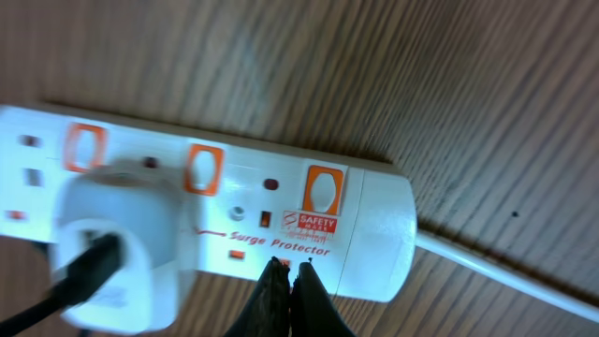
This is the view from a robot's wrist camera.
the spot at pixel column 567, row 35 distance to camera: 5.3 in
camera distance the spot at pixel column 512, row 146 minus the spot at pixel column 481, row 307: -1.1 in
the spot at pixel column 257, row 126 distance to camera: 6.0 in
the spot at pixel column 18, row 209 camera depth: 5.6 in
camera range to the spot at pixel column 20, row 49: 5.8 in
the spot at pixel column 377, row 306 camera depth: 7.2 in
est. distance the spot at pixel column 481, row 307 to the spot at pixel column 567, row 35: 5.9 in
